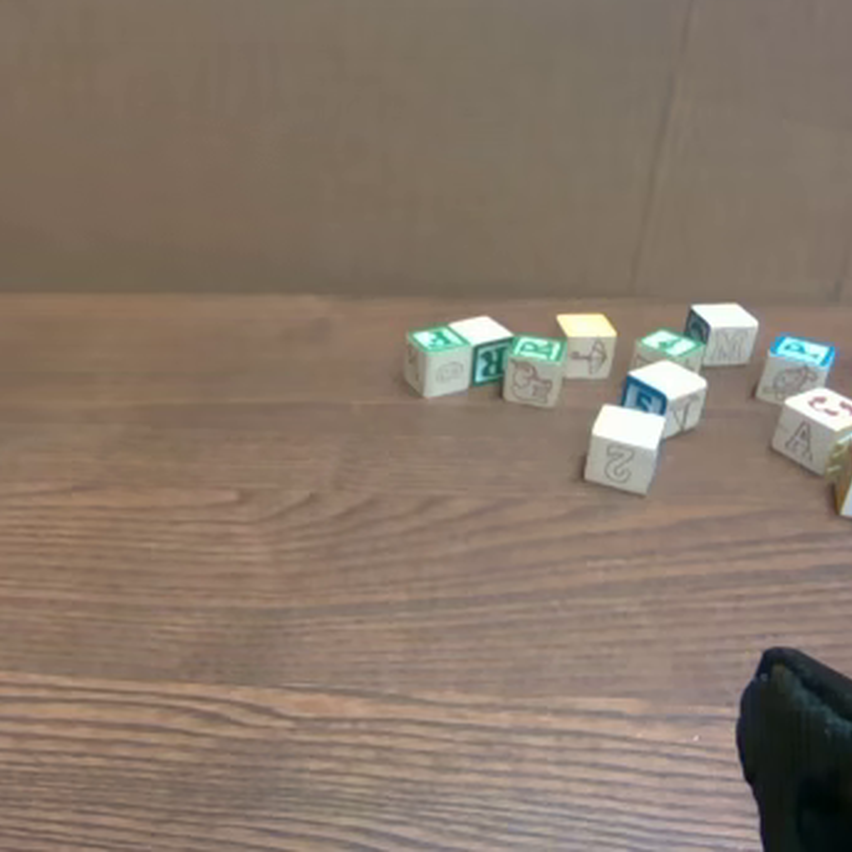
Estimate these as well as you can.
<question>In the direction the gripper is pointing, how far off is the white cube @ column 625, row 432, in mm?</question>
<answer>About 271 millimetres, forward only.</answer>
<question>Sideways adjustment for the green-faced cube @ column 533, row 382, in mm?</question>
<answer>It comes to 128 millimetres to the right.</answer>
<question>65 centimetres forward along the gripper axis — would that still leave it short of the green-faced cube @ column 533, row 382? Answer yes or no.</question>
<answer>No</answer>
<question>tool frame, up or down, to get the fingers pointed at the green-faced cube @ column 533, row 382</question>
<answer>Move down.</answer>
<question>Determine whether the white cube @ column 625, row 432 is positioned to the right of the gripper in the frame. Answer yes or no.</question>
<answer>Yes</answer>
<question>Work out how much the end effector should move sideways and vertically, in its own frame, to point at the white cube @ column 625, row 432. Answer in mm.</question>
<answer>Shift 151 millimetres to the right and 108 millimetres down.</answer>
